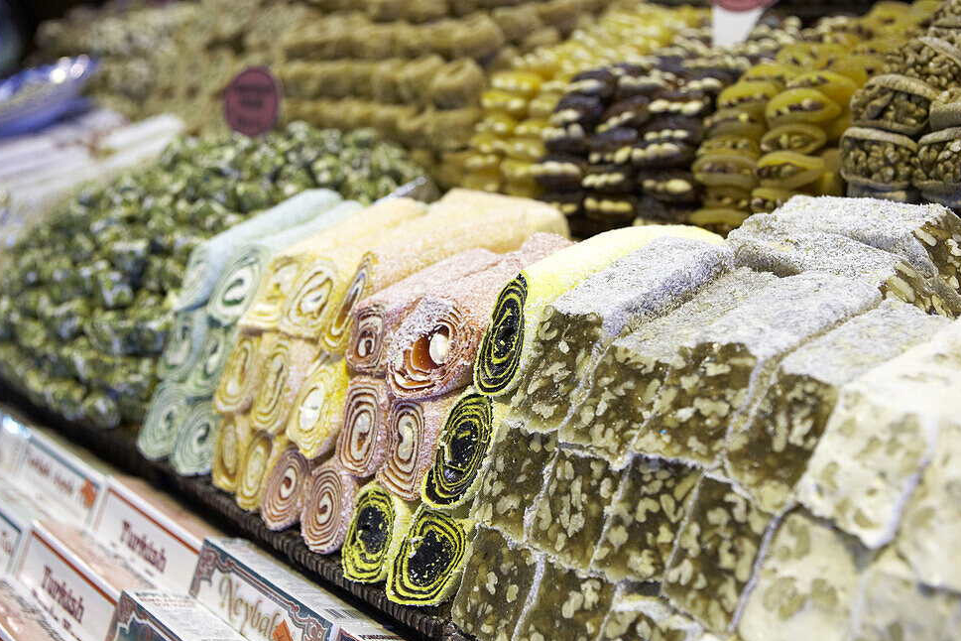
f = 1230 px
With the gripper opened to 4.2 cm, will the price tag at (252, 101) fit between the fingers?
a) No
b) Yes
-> a
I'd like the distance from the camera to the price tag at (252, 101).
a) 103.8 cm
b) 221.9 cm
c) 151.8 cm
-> a
